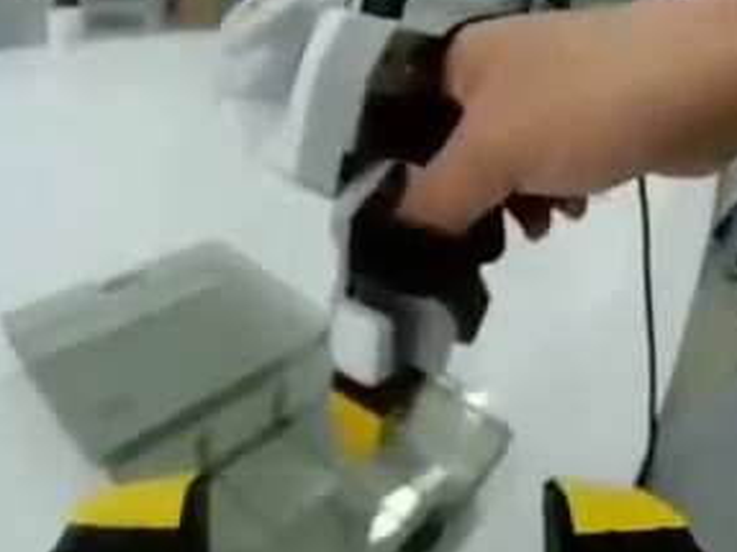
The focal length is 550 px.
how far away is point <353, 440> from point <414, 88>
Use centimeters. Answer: 14.8 centimeters
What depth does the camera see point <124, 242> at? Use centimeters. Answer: 41.0 centimeters
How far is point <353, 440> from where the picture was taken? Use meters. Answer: 0.232 meters
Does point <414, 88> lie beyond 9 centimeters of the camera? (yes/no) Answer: yes
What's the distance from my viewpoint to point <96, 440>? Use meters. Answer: 0.218 meters
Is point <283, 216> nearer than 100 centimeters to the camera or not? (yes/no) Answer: yes
